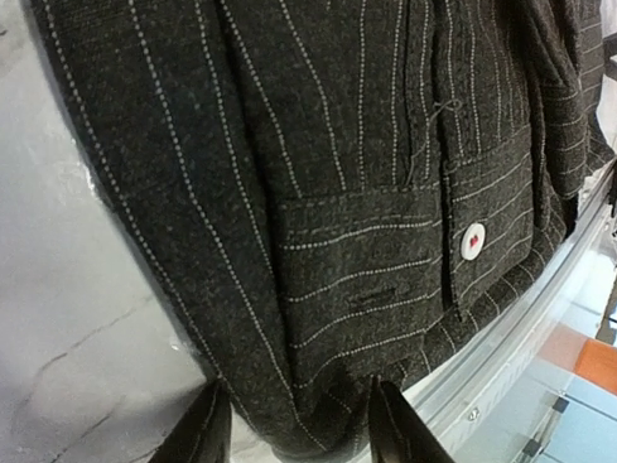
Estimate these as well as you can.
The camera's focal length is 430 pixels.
from the camera's view, the white button is, relative to the pinstriped cloth located at (x=326, y=71), on the right.
the on-screen vertical direction for getting the white button to the pinstriped cloth located at (x=326, y=71) is up
the depth move for the white button to reach the pinstriped cloth located at (x=326, y=71), relative to the camera, is closer
